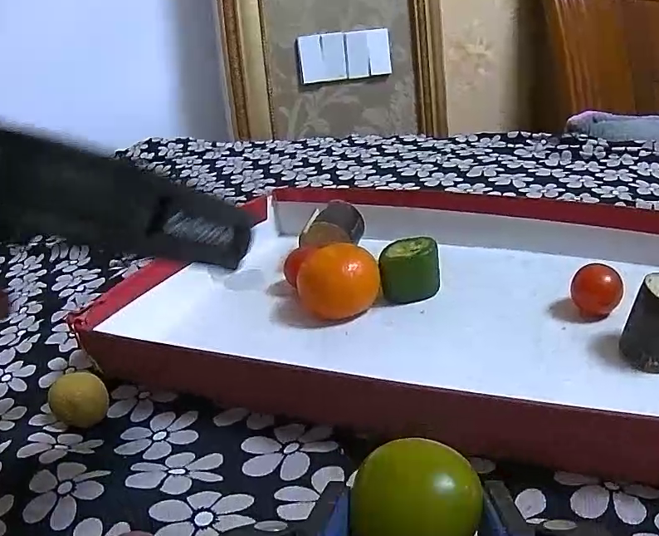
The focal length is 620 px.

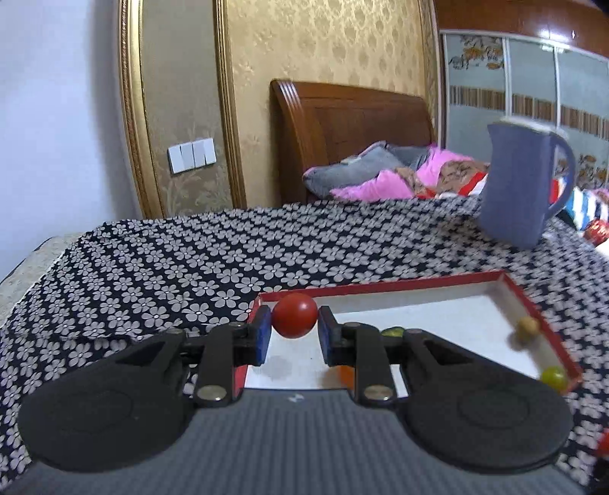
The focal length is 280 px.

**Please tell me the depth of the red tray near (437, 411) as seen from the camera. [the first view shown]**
~207mm

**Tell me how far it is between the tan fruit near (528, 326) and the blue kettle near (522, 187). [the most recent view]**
~296mm

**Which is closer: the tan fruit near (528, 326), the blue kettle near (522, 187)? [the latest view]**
the tan fruit

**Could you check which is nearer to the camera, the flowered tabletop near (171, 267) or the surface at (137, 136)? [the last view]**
the flowered tabletop near (171, 267)

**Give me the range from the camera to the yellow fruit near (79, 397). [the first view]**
~262mm

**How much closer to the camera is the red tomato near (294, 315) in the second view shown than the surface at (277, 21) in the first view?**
932mm

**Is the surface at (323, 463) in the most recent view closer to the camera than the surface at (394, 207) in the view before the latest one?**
yes

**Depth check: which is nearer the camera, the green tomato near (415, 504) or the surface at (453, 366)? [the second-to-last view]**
the green tomato near (415, 504)

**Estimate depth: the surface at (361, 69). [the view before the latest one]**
~1134mm

